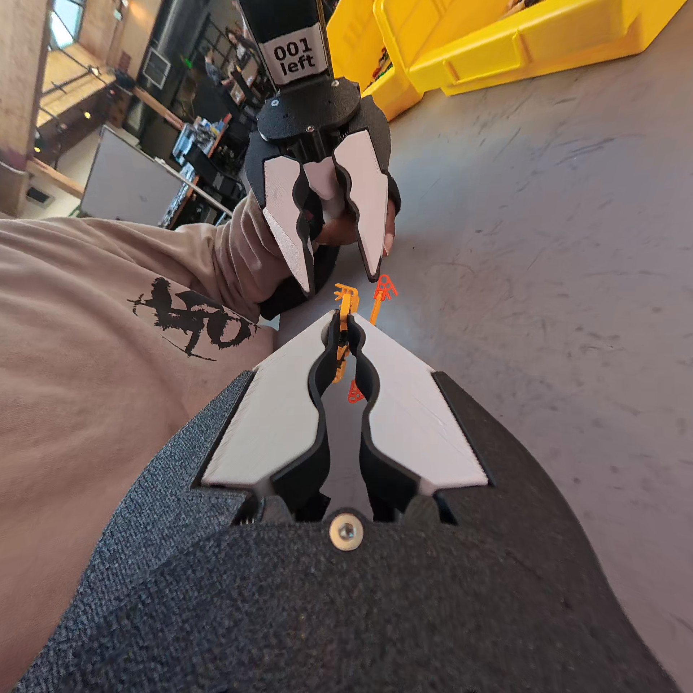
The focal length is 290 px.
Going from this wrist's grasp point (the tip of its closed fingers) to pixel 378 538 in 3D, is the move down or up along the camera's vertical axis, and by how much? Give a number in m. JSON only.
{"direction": "down", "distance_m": 0.048}

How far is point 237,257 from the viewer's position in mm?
367

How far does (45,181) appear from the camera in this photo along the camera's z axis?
15.597ft

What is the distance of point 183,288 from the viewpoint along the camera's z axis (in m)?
0.34

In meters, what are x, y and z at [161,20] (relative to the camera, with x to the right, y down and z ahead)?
(-3.063, -5.404, 4.823)

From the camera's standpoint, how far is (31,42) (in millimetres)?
3354

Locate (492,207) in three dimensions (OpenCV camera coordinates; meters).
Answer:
(0.108, -0.102, 0.214)

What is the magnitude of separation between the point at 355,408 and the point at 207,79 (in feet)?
18.26

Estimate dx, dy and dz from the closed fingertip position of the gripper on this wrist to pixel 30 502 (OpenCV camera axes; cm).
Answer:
(-19.7, 11.1, 2.9)

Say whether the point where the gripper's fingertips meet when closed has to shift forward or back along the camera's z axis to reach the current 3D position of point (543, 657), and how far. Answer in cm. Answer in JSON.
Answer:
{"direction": "back", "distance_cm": 11.4}

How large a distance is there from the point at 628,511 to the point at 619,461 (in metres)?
0.02

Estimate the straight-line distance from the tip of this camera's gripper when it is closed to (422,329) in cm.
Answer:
8.5

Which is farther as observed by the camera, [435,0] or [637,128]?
[435,0]

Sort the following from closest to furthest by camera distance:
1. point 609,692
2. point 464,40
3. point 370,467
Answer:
point 609,692
point 370,467
point 464,40

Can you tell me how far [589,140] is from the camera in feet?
0.59

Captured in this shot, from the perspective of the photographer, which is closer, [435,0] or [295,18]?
[295,18]

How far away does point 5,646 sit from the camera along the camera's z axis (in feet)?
0.48

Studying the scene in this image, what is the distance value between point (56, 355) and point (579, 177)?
0.39 metres

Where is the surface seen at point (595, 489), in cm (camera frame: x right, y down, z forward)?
(10.1, 5.8, 11.7)

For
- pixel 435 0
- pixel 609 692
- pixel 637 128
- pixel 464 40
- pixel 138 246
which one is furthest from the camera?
pixel 138 246

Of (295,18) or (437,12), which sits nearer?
(295,18)

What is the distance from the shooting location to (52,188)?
190.30 inches

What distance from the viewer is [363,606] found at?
0.142ft

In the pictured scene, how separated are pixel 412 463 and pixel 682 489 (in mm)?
110

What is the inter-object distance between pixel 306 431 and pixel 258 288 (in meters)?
0.34

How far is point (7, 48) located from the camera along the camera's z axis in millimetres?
3356

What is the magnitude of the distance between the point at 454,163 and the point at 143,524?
0.32m
